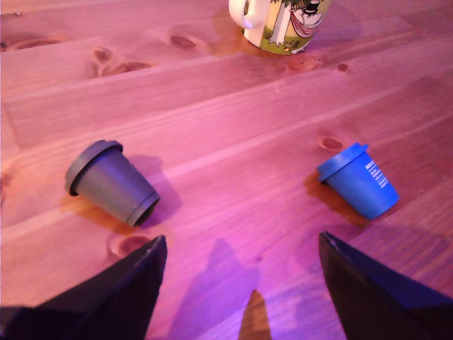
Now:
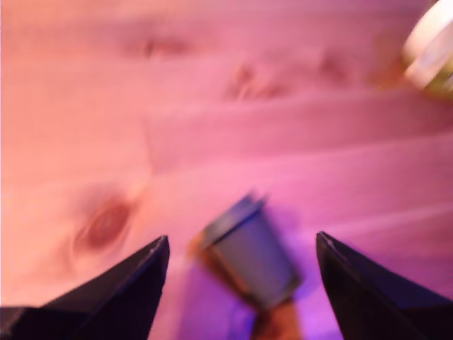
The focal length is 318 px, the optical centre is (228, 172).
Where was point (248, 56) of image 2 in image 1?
[103, 39]
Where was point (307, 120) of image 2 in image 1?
[162, 86]
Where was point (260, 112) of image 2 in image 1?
[119, 84]
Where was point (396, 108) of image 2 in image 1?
[237, 66]
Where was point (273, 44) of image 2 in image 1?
[126, 27]
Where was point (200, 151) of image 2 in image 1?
[64, 124]
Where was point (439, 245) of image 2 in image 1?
[273, 160]
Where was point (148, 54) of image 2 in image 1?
[4, 50]
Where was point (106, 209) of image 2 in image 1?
out of view
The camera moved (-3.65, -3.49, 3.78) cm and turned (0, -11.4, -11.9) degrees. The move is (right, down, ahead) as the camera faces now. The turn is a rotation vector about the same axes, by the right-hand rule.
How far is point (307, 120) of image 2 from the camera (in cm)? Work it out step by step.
In image 1: (162, 86)
Lens distortion: small
Without the rotation = (162, 86) rotated by (0, 11.4, 11.9) degrees = (244, 82)
Shift in x = 244 - 307 = -63 px
Pixels from centre = 244 - 228 = 16 px
Depth = (focal length * move right - pixels from centre * move ahead) / shift = (318 * (-3.65) - 16 * 3.78) / (-63) = (-1160.7 - 60.48) / (-63) = -1221.18 / (-63) = 19.4 cm
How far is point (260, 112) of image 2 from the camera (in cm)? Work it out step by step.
In image 1: (119, 84)
Lens distortion: small
Without the rotation = (119, 84) rotated by (0, 11.4, 11.9) degrees = (205, 74)
Shift in x = 205 - 260 = -55 px
Pixels from centre = 205 - 228 = -23 px
Depth = (focal length * move right - pixels from centre * move ahead) / shift = (318 * (-3.65) - (-23) * 3.78) / (-55) = (-1160.7 - (-86.94)) / (-55) = -1073.76 / (-55) = 19.5 cm
